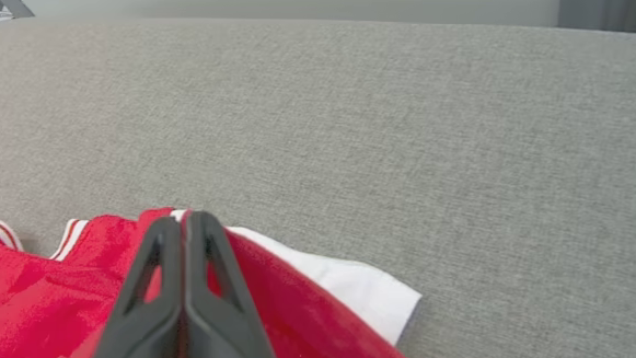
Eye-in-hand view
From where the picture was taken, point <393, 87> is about 13.7 in away.
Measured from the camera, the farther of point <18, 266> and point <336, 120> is point <336, 120>.
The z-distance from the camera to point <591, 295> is 10.1 in.
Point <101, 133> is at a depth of 14.6 in.
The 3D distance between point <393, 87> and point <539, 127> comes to 3.2 in.
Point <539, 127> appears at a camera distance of 12.3 in.
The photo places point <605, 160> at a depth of 11.6 in.
